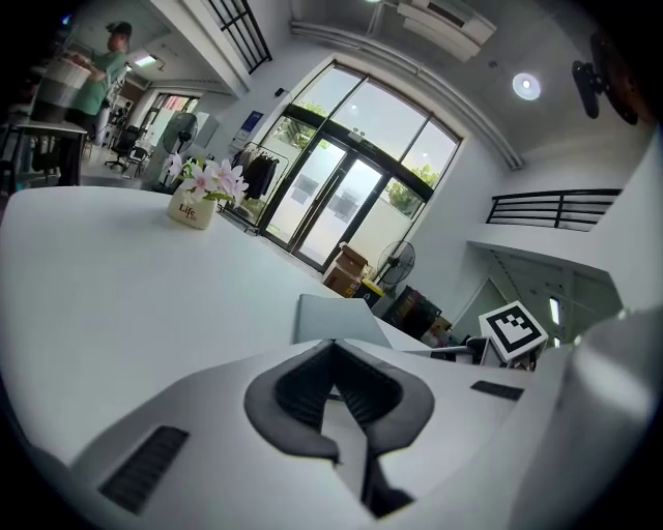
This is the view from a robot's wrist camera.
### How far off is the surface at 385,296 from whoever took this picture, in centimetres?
286.5 centimetres or so.

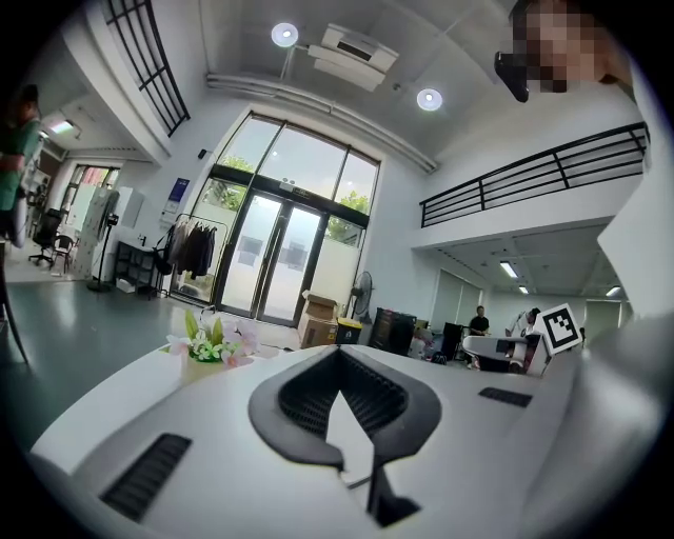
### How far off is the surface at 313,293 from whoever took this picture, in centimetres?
278.4 centimetres or so.

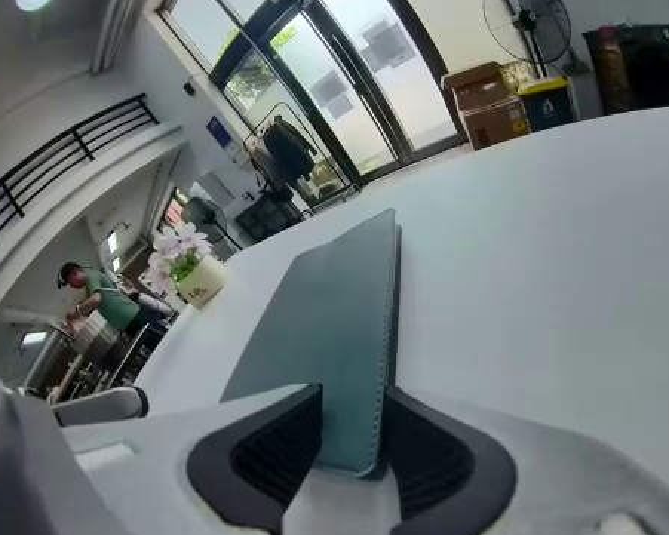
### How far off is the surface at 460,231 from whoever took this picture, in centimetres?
17.0 centimetres or so.

